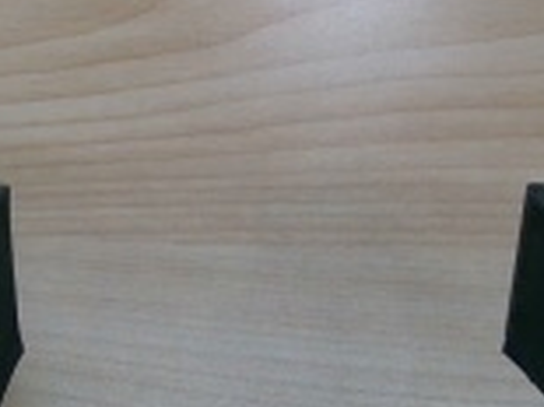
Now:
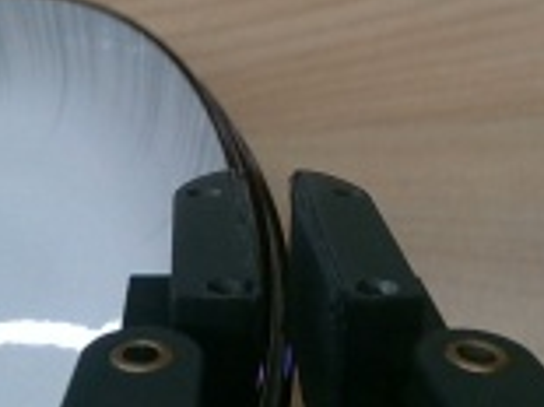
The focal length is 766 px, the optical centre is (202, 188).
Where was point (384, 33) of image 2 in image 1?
[102, 136]
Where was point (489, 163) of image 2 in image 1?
[190, 288]
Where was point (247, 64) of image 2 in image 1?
out of view
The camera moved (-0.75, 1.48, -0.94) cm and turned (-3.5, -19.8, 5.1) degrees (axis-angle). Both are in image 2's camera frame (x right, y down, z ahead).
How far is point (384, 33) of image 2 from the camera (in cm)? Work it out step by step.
In image 1: (102, 136)
Lens distortion: small
With the camera's turn undone = (102, 136) rotated by (3.5, 19.8, -5.1) degrees = (363, 85)
Shift in y = 85 - 33 = 52 px
Pixels from centre = 85 - 188 = -103 px
Depth = (focal length * move down - pixels from centre * move ahead) / shift = (766 * 1.48 - (-103) * (-0.94)) / 52 = (1133.68 - 96.82) / 52 = 1036.86 / 52 = 19.9 cm
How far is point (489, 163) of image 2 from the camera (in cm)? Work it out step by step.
In image 1: (190, 288)
Lens distortion: small
With the camera's turn undone = (190, 288) rotated by (3.5, 19.8, -5.1) degrees = (471, 233)
Shift in y = 233 - 163 = 70 px
Pixels from centre = 233 - 188 = 45 px
Depth = (focal length * move down - pixels from centre * move ahead) / shift = (766 * 1.48 - 45 * (-0.94)) / 70 = (1133.68 - (-42.3)) / 70 = 1175.98 / 70 = 16.8 cm
